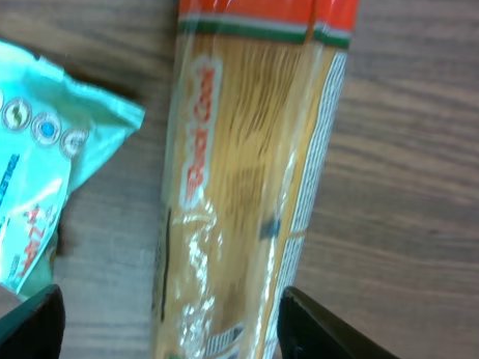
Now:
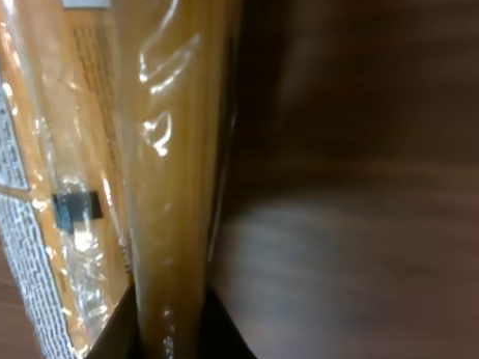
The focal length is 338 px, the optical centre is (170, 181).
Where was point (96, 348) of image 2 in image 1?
on the gripper
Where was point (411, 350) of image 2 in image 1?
out of view
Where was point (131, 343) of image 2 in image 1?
on the gripper
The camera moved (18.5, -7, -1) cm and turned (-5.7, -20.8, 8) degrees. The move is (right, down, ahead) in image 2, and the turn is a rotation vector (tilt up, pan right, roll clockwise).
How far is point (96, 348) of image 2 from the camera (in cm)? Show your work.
Match in image 1: it moves with the camera, so can't triangulate
Depth: about 6.1 cm
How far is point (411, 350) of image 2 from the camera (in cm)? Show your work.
Match in image 1: out of view, so can't triangulate
Depth: about 10.8 cm
